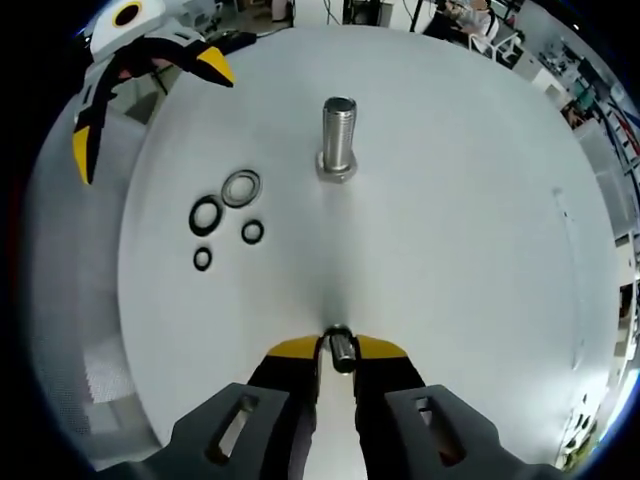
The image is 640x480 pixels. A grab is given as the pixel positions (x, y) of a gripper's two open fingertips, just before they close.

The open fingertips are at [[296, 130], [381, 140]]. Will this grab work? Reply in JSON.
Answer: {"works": true}

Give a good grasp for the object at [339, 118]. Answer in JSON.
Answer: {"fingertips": [[317, 146], [357, 130]]}

